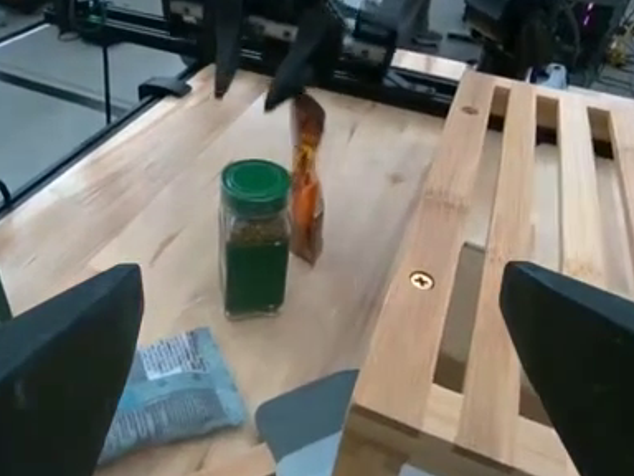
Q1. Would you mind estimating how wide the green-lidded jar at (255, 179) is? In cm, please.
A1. Around 4.4 centimeters

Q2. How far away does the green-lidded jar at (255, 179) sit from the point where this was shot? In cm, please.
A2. Around 33.2 centimeters

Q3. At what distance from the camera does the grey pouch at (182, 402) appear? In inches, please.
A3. Around 12.1 inches

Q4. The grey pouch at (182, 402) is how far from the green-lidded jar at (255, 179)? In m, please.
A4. Around 0.138 meters

